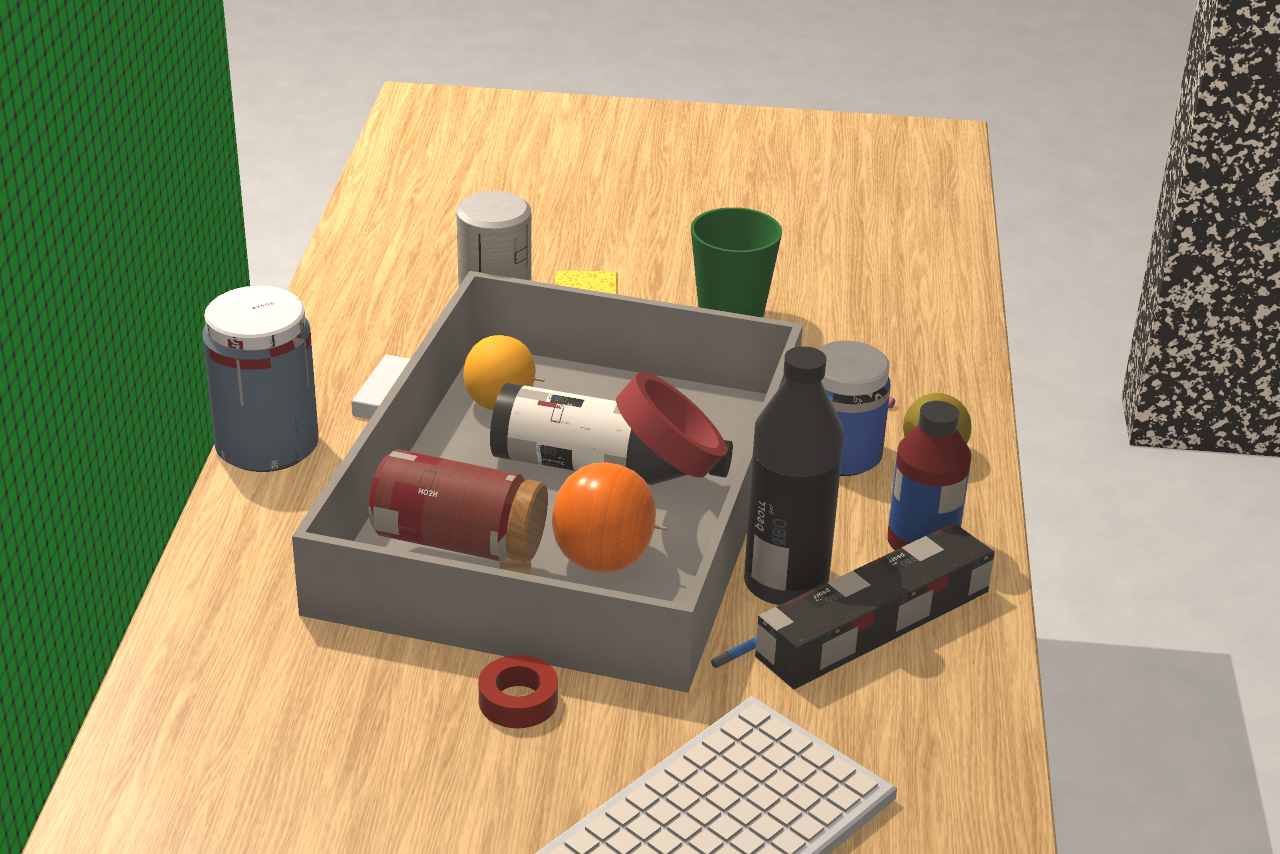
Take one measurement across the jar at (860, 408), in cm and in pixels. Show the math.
Actual span ≈ 10.7 cm
Endpoints: (851, 341), (869, 469)
Apparent span = sqrt((869 - 851)^2 + (469 - 341)^2) = 129 px
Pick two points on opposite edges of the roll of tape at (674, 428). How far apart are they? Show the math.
Actual span ≈ 9.1 cm
Endpoints: (628, 385), (714, 465)
Apparent span = sqrt((714 - 628)^2 + (465 - 385)^2) = 117 px
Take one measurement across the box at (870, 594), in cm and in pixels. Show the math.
Actual span ≈ 5.9 cm
Endpoints: (857, 568), (892, 639)
Apparent span = sqrt((892 - 857)^2 + (639 - 568)^2) = 79 px
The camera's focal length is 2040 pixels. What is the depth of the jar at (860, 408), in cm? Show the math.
Distance from the camera = focal length * actual span / apparent span = 2040 * 10.7 / 129 = 169.2 cm
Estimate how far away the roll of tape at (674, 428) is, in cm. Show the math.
Distance from the camera = focal length * actual span / apparent span = 2040 * 9.1 / 117 = 158.7 cm
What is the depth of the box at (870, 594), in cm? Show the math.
Distance from the camera = focal length * actual span / apparent span = 2040 * 5.9 / 79 = 152.4 cm
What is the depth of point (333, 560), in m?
1.485
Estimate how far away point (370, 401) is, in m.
1.734
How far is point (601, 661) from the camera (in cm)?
147.2
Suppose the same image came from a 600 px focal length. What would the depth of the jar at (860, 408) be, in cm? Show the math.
Distance from the camera = focal length * actual span / apparent span = 600 * 10.7 / 129 = 49.8 cm
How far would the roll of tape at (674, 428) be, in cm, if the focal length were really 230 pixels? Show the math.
Distance from the camera = focal length * actual span / apparent span = 230 * 9.1 / 117 = 17.9 cm
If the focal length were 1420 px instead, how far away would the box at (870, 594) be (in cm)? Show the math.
Distance from the camera = focal length * actual span / apparent span = 1420 * 5.9 / 79 = 106.1 cm
